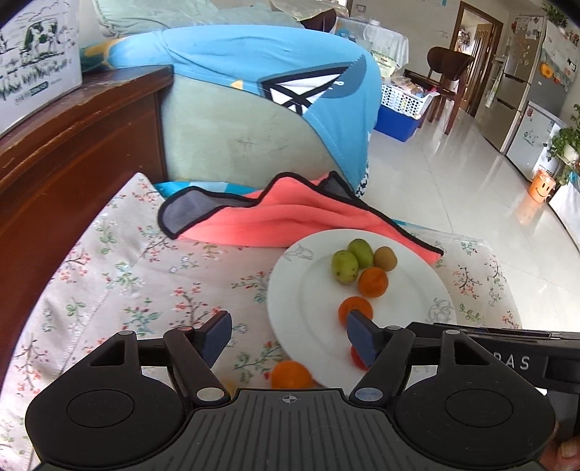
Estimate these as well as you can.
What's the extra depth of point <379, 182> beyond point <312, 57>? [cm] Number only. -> 87.1
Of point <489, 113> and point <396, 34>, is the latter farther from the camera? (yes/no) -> No.
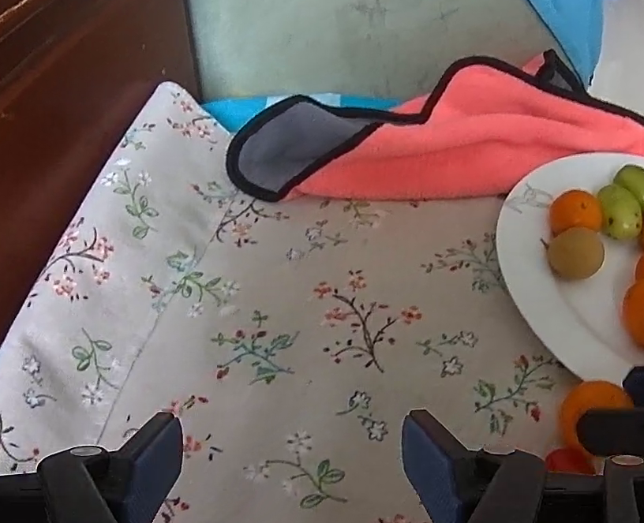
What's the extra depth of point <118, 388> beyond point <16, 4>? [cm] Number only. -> 5.2
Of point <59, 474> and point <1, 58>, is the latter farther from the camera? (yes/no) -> Yes.
